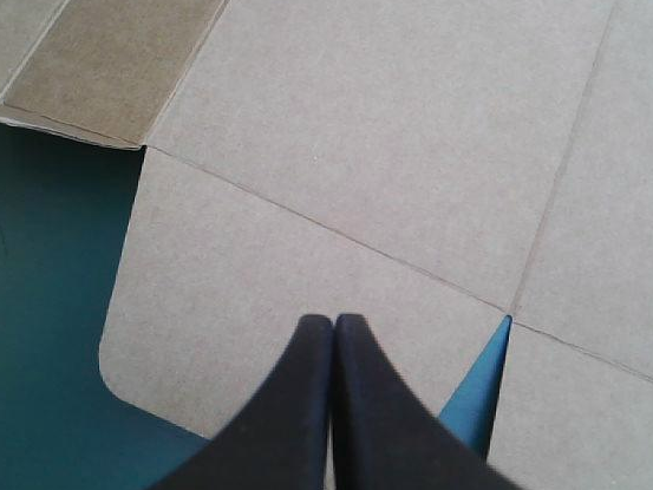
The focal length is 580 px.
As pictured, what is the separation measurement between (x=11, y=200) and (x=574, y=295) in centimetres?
27.0

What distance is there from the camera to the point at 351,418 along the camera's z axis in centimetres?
8.4

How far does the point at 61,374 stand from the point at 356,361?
8.13 inches

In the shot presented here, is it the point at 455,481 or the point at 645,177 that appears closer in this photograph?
the point at 455,481

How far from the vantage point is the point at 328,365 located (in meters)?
0.098

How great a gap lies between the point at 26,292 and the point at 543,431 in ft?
0.774

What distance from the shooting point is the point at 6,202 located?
0.935 feet

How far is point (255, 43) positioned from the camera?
0.994 ft

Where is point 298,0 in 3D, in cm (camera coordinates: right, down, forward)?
(-1.5, -13.3, 31.0)

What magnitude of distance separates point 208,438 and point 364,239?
0.359 feet

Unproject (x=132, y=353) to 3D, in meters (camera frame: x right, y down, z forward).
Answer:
(-0.083, 0.046, 0.255)

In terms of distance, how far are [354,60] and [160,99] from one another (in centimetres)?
10.3

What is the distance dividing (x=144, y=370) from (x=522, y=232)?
18.1cm

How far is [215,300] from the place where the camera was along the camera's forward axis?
0.263 meters

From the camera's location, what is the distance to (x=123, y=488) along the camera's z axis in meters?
0.250

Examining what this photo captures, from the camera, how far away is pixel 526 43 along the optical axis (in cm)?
30.4

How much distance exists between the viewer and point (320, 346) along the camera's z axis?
0.103m

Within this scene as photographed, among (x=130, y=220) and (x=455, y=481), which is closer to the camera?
(x=455, y=481)

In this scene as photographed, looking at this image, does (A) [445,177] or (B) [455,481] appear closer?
(B) [455,481]

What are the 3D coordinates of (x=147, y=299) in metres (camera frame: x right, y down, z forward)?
(-0.080, 0.024, 0.262)

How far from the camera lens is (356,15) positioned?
307 mm
